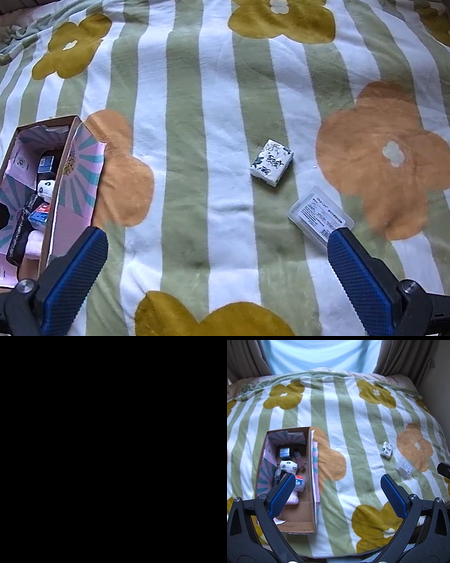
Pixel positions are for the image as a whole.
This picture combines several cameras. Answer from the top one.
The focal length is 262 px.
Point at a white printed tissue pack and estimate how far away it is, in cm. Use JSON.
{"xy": [271, 160], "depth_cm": 40.1}
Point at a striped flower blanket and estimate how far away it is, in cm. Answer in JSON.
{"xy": [199, 120], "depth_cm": 47.1}
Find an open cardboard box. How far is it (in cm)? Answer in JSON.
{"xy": [61, 176], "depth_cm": 34.5}
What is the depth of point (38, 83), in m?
0.56
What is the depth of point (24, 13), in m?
0.75
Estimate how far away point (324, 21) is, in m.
0.48
